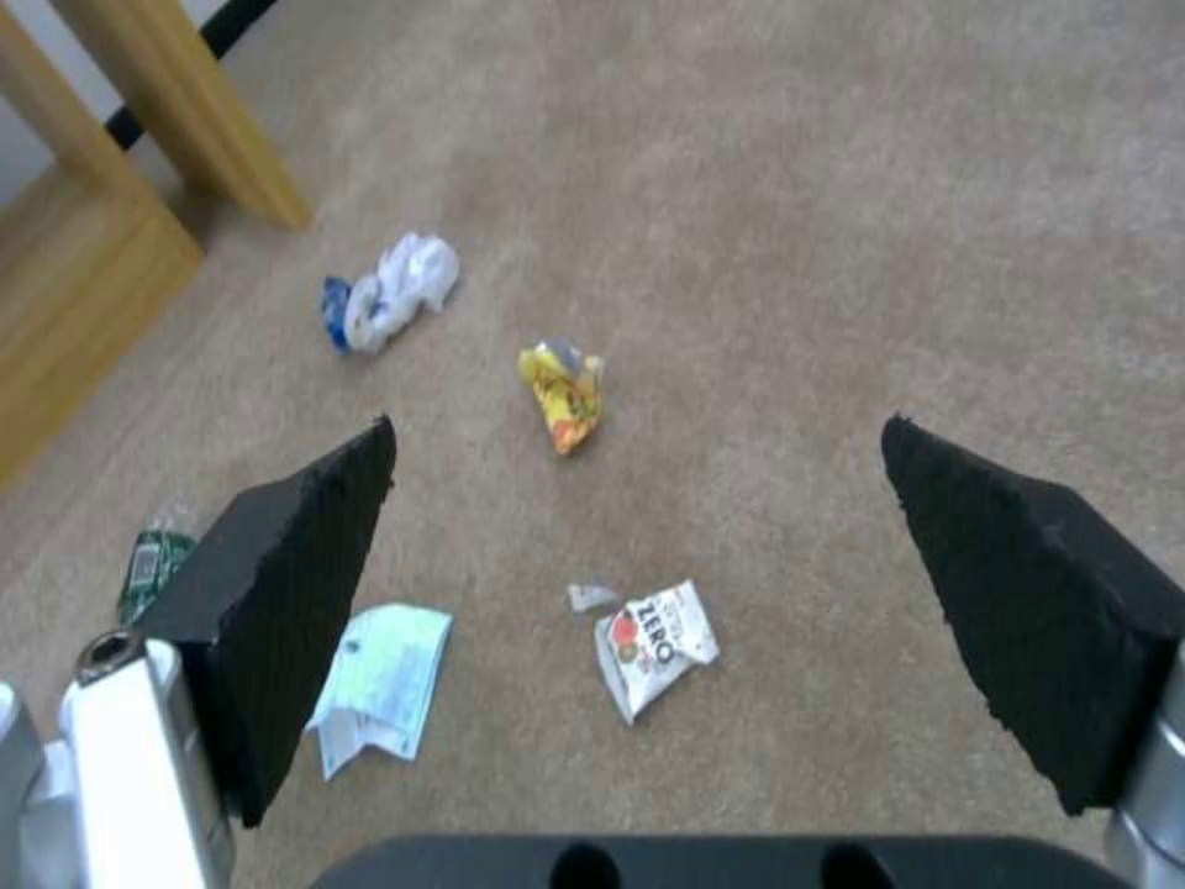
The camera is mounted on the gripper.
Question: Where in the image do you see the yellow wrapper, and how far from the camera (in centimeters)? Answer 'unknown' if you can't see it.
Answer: [567, 396], 52 cm

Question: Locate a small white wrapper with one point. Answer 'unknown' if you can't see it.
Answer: [653, 640]

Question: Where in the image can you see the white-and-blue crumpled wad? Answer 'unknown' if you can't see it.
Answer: [389, 290]

